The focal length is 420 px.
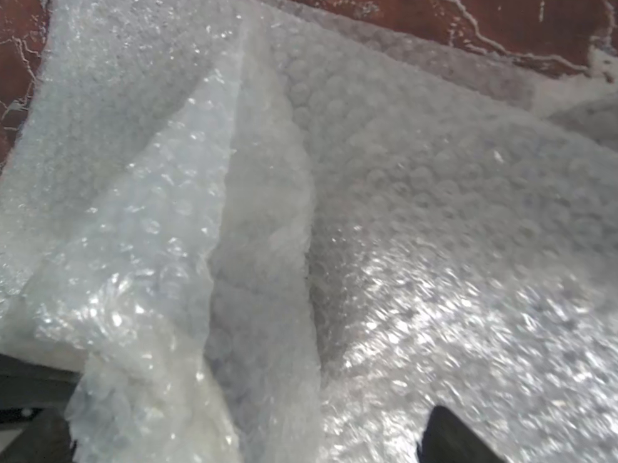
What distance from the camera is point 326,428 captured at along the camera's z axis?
21.0 centimetres

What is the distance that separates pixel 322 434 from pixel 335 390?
0.81 inches

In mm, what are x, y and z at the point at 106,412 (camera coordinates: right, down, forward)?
(-64, 53, 129)

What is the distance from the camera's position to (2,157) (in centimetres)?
27.7

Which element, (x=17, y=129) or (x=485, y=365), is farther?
(x=17, y=129)

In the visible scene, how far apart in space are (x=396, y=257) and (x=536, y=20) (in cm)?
10.8

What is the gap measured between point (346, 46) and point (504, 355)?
144 mm

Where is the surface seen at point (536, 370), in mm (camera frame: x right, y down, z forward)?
(86, 49, 187)

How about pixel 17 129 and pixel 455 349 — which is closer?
pixel 455 349

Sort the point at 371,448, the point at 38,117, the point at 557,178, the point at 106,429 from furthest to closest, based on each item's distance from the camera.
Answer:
the point at 38,117 > the point at 371,448 > the point at 557,178 > the point at 106,429

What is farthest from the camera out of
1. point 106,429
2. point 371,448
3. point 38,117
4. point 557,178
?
point 38,117

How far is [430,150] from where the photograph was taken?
0.643 feet

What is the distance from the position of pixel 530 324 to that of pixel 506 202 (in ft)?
0.149

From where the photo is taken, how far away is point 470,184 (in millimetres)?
191

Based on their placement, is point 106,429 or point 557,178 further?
point 557,178

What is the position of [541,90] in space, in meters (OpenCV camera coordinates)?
(0.093, -0.054, 0.184)

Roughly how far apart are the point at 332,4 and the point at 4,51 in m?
0.252

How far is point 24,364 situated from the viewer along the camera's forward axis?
12.6 cm

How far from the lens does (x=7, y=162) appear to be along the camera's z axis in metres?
0.276

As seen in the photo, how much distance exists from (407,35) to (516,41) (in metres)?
0.044

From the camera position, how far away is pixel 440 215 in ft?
0.639

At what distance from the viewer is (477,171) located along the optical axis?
7.52 inches

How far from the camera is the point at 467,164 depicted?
192mm
